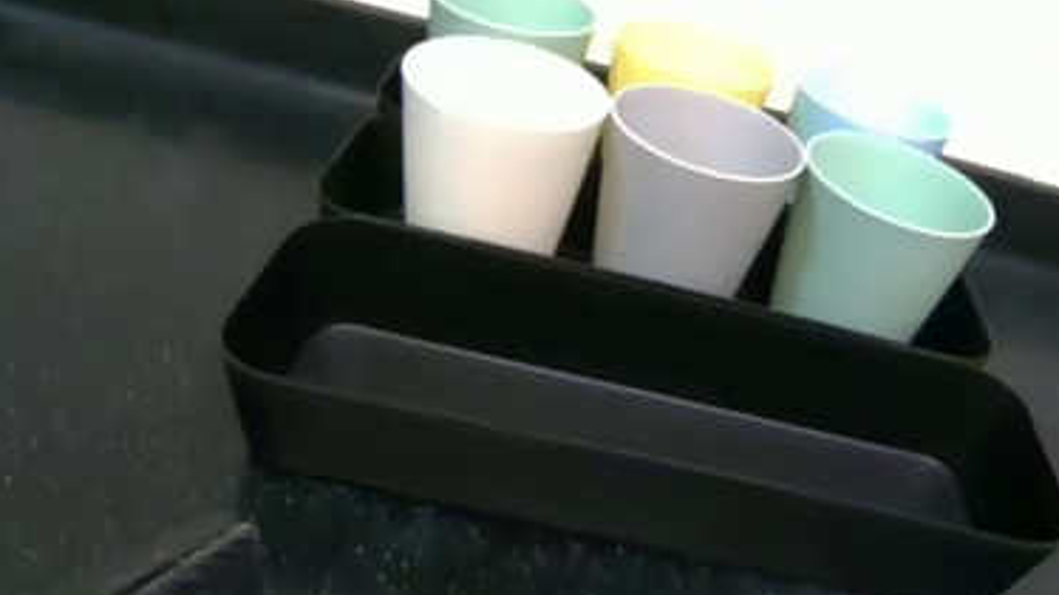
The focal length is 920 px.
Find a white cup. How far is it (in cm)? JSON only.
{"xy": [505, 177], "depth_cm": 33.6}
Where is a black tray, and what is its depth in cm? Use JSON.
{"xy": [547, 315], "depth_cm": 33.9}
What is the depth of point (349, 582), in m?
0.259
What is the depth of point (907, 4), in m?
0.498
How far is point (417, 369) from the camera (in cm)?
33.4
